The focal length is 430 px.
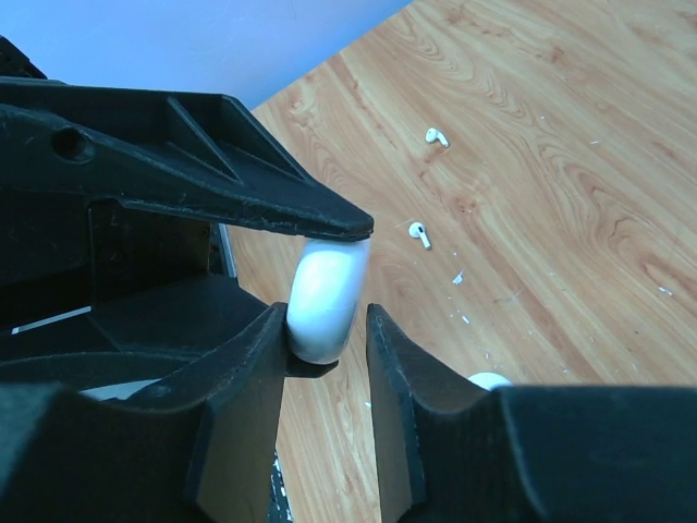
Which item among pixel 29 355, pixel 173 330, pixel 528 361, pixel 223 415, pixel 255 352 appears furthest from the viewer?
pixel 528 361

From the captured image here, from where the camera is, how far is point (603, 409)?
0.110 feet

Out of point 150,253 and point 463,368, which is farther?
point 463,368

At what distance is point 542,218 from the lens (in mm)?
395

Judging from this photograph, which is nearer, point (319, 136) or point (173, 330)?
point (173, 330)

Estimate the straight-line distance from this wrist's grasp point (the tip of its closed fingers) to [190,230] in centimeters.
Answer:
7.0

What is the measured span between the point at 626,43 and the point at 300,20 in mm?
458

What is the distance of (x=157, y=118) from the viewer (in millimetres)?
136

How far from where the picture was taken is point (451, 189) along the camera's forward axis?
0.458 meters

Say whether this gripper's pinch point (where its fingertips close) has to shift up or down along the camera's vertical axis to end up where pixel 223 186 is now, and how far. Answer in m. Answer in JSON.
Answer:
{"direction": "up", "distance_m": 0.039}

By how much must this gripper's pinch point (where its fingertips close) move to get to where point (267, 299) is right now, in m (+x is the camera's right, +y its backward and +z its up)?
(-0.084, -0.343, -0.027)

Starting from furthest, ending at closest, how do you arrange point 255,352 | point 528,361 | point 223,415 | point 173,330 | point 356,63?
point 356,63
point 528,361
point 173,330
point 255,352
point 223,415

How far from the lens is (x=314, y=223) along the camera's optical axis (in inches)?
4.65

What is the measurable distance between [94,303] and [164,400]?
10.8 centimetres

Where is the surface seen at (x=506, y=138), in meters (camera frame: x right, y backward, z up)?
(0.176, -0.459, 0.130)

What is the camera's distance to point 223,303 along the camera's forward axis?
6.64 inches

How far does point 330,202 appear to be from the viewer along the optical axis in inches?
5.00

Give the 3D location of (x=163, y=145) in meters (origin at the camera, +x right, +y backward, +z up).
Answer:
(-0.058, -0.136, 0.036)

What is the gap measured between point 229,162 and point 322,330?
57mm

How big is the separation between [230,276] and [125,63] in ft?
1.252

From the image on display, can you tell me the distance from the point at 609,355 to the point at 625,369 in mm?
14

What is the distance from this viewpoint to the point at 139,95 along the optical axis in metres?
0.129

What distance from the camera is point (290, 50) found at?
699mm

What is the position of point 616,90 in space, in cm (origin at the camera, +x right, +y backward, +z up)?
(27.9, -43.0, 17.2)

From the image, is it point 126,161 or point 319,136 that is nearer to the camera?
point 126,161

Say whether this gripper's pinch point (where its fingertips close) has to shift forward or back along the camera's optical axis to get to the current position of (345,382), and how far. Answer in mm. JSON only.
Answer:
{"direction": "forward", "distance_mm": 248}

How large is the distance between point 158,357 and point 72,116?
7.6 cm
